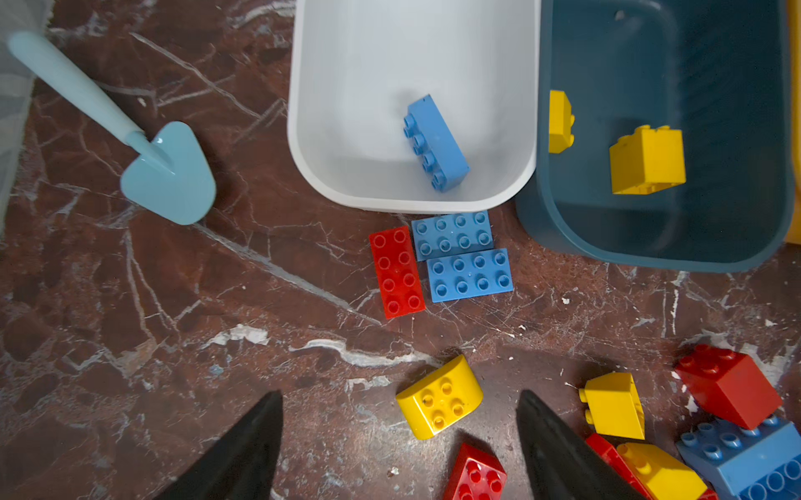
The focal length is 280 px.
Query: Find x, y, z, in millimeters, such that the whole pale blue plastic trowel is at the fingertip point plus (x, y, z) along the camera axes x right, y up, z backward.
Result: [-194, 104, -142]
